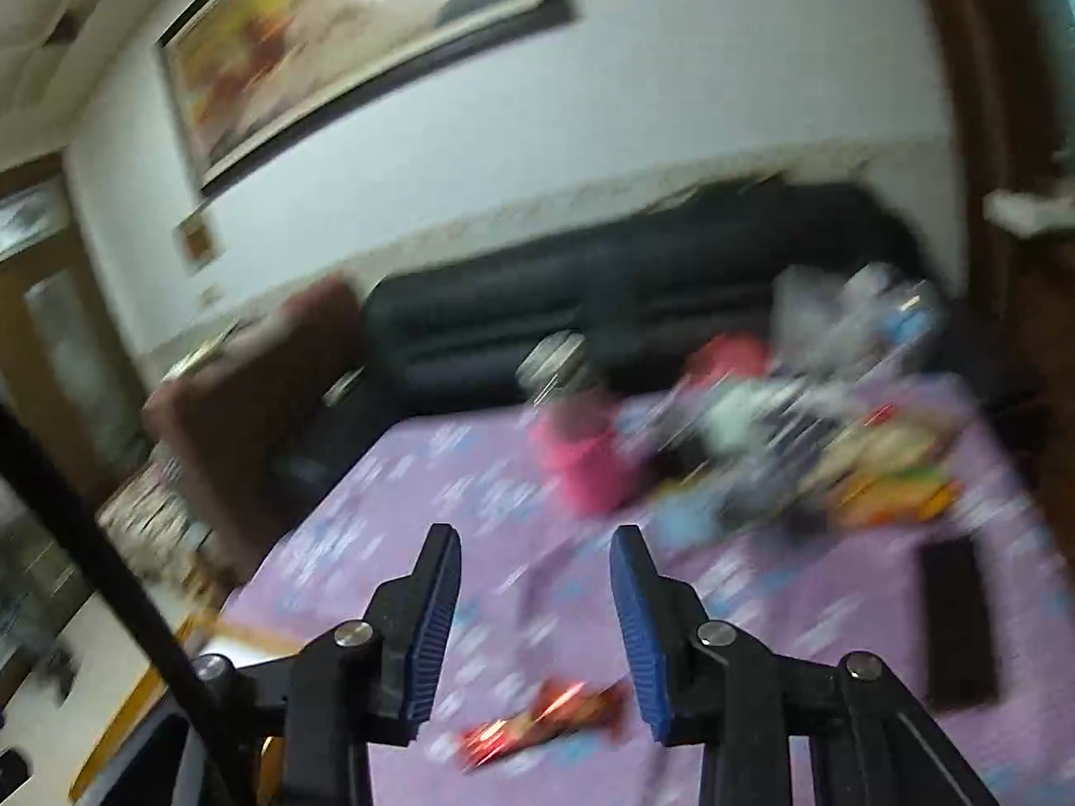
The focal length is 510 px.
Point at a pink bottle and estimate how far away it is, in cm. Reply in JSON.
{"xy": [574, 435], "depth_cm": 47.1}
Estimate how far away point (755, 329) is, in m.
1.245
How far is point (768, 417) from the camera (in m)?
0.474
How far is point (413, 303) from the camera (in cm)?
163.2
